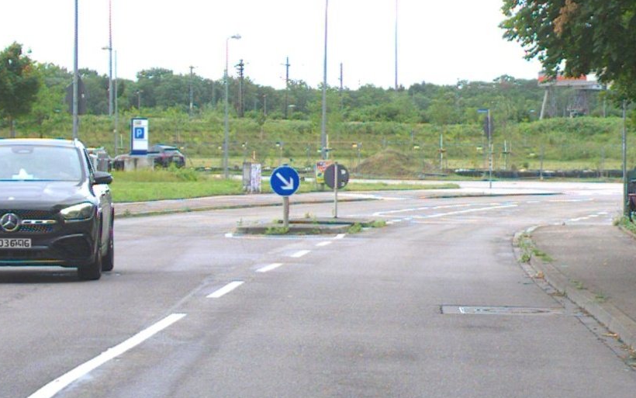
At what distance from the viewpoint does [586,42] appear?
102ft

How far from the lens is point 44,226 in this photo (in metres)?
29.2

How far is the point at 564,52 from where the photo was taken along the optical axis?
3151 cm

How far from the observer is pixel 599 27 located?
1246 inches

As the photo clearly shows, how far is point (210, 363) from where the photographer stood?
17.4m

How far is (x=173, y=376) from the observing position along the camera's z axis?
54.2 ft

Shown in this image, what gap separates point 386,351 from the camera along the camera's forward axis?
19.3 meters
